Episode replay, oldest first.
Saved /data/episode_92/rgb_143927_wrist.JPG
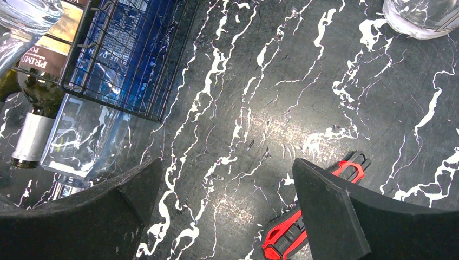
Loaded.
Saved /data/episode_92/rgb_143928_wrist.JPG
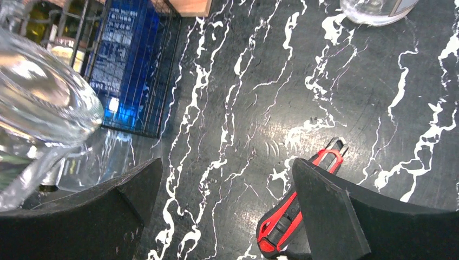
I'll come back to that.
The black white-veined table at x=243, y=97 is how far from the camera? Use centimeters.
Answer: The distance between the lens and the black white-veined table at x=243, y=97 is 32.2 centimeters.
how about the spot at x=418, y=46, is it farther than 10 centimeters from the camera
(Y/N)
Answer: Y
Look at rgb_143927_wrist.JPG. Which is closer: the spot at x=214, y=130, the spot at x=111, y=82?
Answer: Between the spot at x=214, y=130 and the spot at x=111, y=82, the one more in the foreground is the spot at x=111, y=82.
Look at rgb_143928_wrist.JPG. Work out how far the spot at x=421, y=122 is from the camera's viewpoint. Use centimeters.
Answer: From the lens, the spot at x=421, y=122 is about 25.4 centimeters away.
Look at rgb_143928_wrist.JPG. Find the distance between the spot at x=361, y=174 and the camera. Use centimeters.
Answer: In camera coordinates, the spot at x=361, y=174 has a depth of 26.4 centimeters.
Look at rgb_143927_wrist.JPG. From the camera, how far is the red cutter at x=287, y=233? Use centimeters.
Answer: The distance between the lens and the red cutter at x=287, y=233 is 25.2 centimeters.
